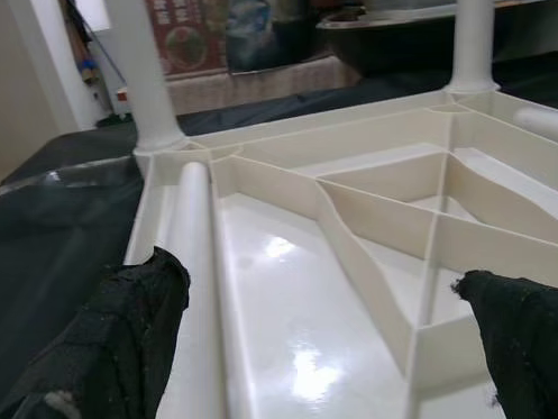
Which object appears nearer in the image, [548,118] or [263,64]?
[548,118]

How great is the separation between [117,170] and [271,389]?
13.91 inches

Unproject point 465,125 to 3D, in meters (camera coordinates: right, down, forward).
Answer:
(0.174, -0.078, 0.421)

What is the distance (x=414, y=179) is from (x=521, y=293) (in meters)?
0.264

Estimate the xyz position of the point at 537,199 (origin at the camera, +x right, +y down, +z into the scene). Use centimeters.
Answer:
(18.1, -0.7, 31.2)

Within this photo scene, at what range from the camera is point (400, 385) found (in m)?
0.192

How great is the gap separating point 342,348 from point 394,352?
2.5 cm

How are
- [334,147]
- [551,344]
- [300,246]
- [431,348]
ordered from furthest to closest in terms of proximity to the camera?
[334,147] → [300,246] → [431,348] → [551,344]

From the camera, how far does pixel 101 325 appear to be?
0.232 ft

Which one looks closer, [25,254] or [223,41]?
[25,254]

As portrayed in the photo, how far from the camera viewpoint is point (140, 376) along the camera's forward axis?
0.255 ft

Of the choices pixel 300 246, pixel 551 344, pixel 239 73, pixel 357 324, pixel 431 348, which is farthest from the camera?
pixel 239 73

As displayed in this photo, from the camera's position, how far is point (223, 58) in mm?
1045

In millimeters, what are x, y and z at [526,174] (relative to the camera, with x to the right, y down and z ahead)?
(194, -27, 349)

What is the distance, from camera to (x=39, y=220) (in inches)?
15.82

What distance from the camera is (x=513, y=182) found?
1.128ft

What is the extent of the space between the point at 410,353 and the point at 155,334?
0.420ft

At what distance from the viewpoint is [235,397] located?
0.198 m

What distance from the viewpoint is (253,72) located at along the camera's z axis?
1.024 metres

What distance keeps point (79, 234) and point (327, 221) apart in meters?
0.197

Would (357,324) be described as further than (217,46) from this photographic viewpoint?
No

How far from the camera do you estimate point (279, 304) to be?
9.93 inches

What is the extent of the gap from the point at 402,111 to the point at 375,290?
267 millimetres
